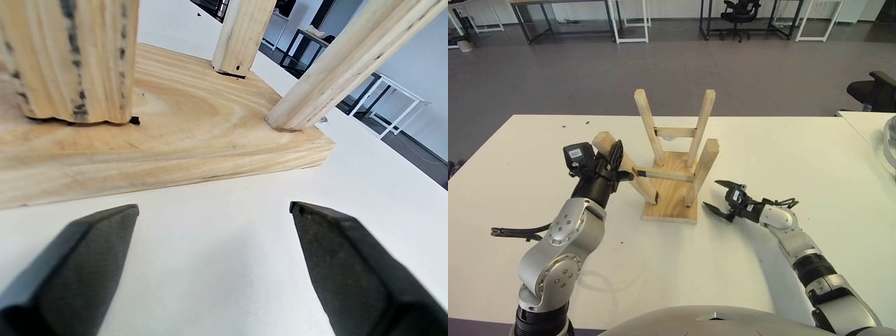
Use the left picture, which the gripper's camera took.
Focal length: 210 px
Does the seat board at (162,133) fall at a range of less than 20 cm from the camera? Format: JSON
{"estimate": true}
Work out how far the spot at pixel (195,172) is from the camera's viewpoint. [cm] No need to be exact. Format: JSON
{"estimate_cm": 14}
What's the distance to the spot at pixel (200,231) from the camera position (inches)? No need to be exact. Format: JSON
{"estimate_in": 5}
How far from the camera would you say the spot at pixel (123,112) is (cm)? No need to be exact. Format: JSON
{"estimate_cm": 11}
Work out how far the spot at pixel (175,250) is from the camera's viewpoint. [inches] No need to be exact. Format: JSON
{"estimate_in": 4}
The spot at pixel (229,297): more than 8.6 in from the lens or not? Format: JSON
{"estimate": false}
